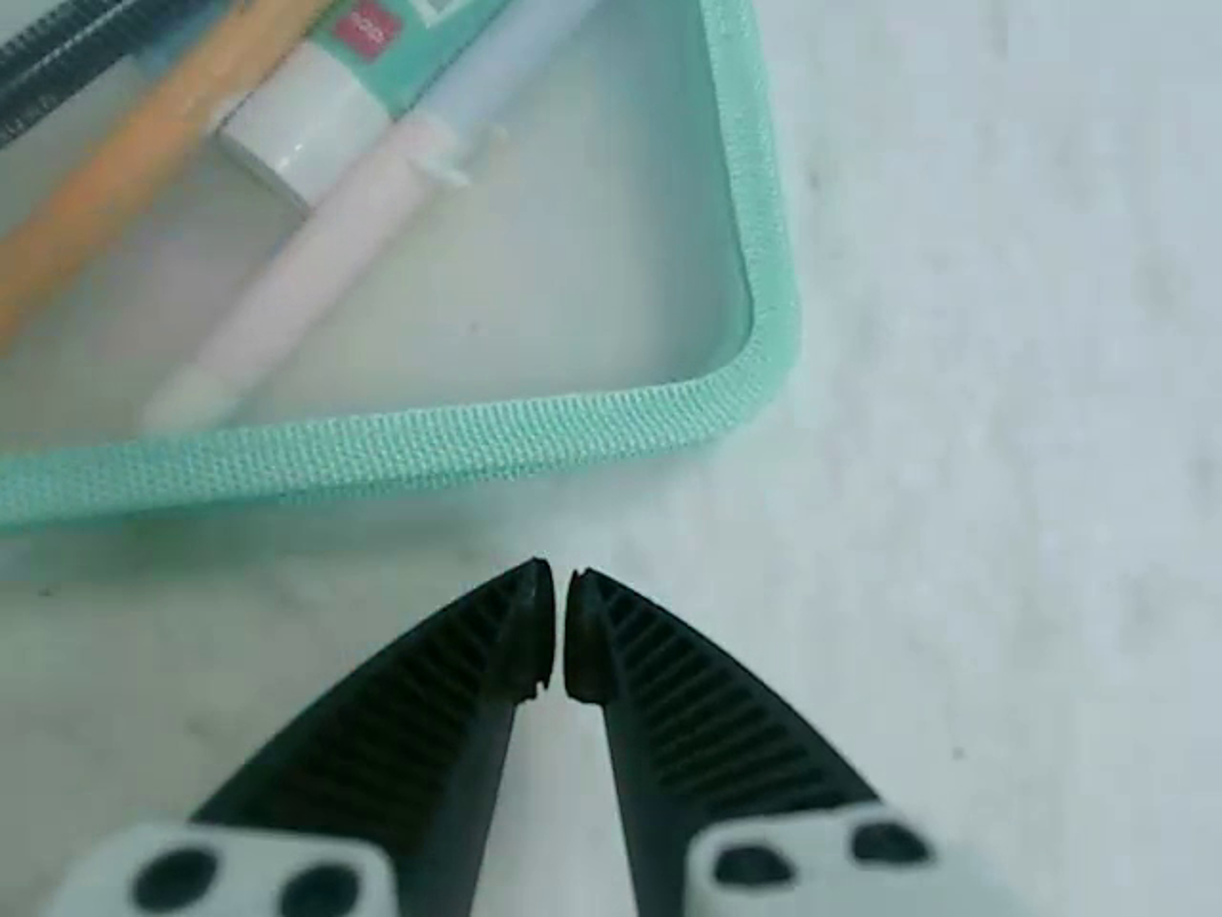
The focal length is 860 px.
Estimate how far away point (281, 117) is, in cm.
14.7
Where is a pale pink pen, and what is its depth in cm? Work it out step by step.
Location: (306, 266)
Edges: (338, 180), (394, 237)
Size in pixels = sqrt((394 - 338)**2 + (237 - 180)**2) = 80 px
Actual size ~ 1.4 cm
Depth = focal length * actual size / size in pixels = 860 * 1.4 / 80 = 15.1 cm
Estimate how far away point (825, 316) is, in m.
0.159
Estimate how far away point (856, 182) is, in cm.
16.3
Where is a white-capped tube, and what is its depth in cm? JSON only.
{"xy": [306, 136], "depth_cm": 14.8}
